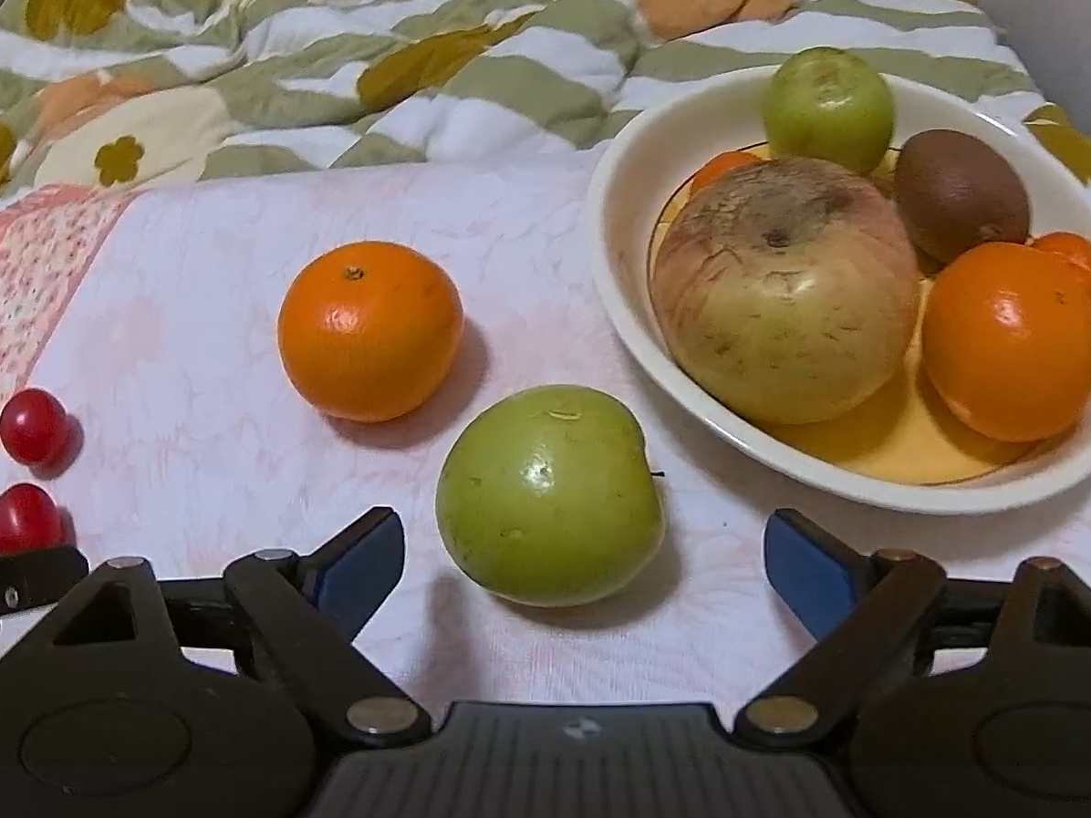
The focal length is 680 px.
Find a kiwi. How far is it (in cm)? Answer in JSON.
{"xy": [961, 195], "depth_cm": 19.9}
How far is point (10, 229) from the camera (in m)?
0.30
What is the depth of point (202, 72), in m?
0.75
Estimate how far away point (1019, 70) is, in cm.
61.7
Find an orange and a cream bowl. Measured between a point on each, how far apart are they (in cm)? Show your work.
Orange: pixel (370, 330), depth ≈ 18.4 cm
Cream bowl: pixel (632, 307), depth ≈ 18.9 cm
Offset in the image plane ≈ 7.3 cm
Depth offset = 18.9 - 18.4 = 0.5 cm
Distance = √(offset in the image plane² + depth offset²) = √(7.3² + 0.5²) = 7.3 cm
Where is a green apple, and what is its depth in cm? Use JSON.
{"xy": [828, 108], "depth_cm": 22.1}
